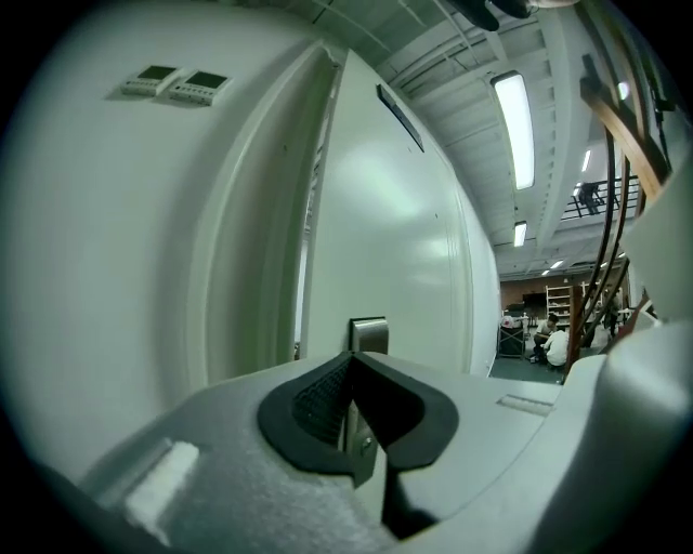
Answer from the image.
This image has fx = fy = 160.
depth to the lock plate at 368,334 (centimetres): 18.4
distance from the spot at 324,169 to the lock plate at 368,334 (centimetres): 20.0
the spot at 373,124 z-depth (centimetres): 25.9
